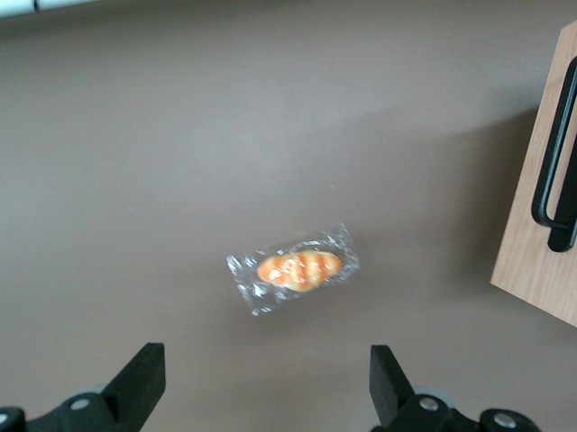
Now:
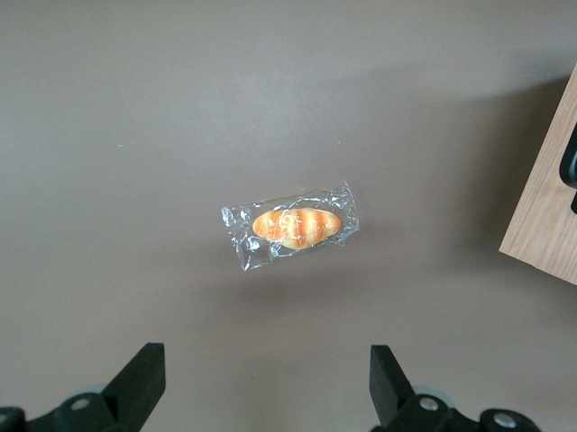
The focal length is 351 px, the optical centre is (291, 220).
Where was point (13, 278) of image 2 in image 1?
[35, 340]
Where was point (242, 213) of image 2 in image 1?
[247, 261]
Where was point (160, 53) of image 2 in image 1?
[160, 121]
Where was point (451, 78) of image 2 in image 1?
[432, 118]
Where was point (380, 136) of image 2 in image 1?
[370, 177]
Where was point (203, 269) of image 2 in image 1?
[214, 317]
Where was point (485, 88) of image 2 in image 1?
[465, 123]
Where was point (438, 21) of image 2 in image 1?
[414, 67]
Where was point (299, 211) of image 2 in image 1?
[301, 256]
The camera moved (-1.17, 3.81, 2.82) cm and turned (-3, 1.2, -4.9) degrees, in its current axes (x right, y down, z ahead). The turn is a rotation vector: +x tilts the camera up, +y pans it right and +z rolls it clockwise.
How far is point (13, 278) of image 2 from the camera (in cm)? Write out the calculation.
Match in image 1: (35, 340)
Lens distortion: small
Without the rotation = (35, 340) rotated by (3, -1.2, 4.9) degrees = (19, 299)
Parallax in y = 299 - 278 = 21 px
Pixels from centre = 299 - 220 = 79 px
Depth = (focal length * move down - pixels from centre * move ahead) / parallax = (351 * 3.81 - 79 * 2.82) / 21 = (1337.31 - 222.78) / 21 = 1114.53 / 21 = 53.1 cm
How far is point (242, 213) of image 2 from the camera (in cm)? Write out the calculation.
Match in image 1: (247, 261)
Lens distortion: small
Without the rotation = (247, 261) rotated by (3, -1.2, 4.9) degrees = (237, 238)
Parallax in y = 238 - 213 = 25 px
Pixels from centre = 238 - 220 = 18 px
Depth = (focal length * move down - pixels from centre * move ahead) / parallax = (351 * 3.81 - 18 * 2.82) / 25 = (1337.31 - 50.76) / 25 = 1286.55 / 25 = 51.5 cm
